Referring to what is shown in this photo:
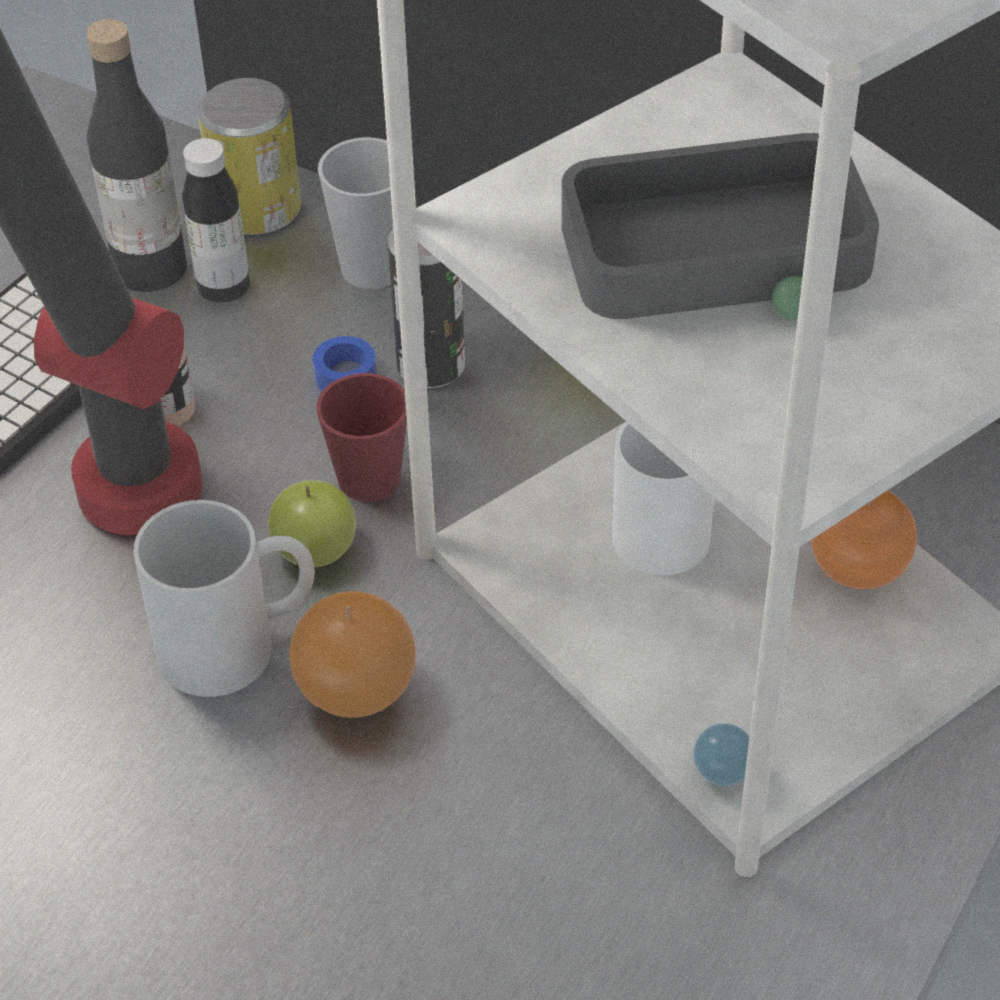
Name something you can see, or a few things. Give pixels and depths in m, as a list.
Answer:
- can (255,149): 1.711 m
- mug (217,617): 1.403 m

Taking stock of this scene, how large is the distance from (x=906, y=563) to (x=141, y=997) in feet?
1.905

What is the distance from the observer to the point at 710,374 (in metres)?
1.215

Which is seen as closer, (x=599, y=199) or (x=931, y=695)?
(x=599, y=199)

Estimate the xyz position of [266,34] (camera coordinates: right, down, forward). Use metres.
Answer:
(-0.232, -0.462, 2.140)

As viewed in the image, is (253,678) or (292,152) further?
(292,152)

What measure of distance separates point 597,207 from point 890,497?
316 mm

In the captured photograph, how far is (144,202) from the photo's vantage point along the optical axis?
1670mm

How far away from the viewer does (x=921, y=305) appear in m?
1.250

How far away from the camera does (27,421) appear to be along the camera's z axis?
1618mm

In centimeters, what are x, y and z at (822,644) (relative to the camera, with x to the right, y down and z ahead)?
(21.9, 9.8, 146.6)

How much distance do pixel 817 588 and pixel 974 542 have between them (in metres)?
0.130

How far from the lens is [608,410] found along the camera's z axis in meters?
1.638

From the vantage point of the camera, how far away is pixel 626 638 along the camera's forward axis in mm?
1472

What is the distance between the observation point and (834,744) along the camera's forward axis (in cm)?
141.0

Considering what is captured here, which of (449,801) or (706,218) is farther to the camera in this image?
(449,801)

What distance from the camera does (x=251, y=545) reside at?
140.5 centimetres

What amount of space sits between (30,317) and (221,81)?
0.608 meters
